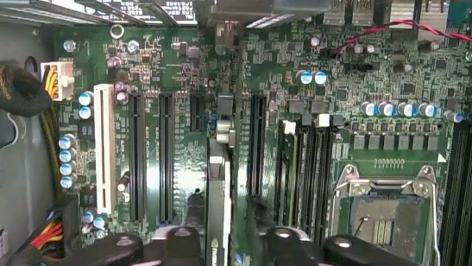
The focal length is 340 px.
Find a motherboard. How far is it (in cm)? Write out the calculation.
Position in the image: (189, 123)
Opposite edges: (62, 172), (453, 131)
Size in pixels = √((453 − 62)² + (172 − 131)²) = 393 px
Actual size ≈ 27.4 cm
Distance from the camera = focal length × actual size / size in pixels = 340 × 27.4 / 393 = 23.7 cm
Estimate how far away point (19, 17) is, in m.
0.167
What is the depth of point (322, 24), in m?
0.222
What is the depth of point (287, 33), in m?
0.226
